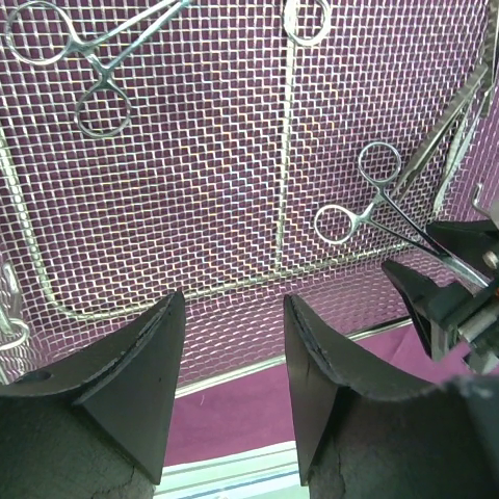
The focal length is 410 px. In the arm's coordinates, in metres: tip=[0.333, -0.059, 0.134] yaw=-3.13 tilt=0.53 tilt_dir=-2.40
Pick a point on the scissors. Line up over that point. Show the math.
Scissors: at (77, 46)
Going straight down, the gripper lands at: (166, 191)
Gap right in the picture ~ -0.034 m
Gap up in the picture ~ 0.078 m
Picture right, in the arm's axes = (cos(yaw), sin(yaw)) = (cos(-3.13), sin(-3.13)) = (-1.000, -0.012)
Picture up, in the arm's axes = (-sin(yaw), cos(yaw)) = (0.012, -1.000)
Move = gap right * picture right + gap up * picture up = -0.034 * (-1.000, -0.012) + 0.078 * (0.012, -1.000) = (0.035, -0.078) m
New position = tip + move = (0.333, -0.059) + (0.035, -0.078) = (0.368, -0.137) m
Length of the move = sqrt(0.035**2 + (-0.078)**2) = 0.085 m
Already lined up (within 0.02 m)? 0.085 >= 0.02, so no
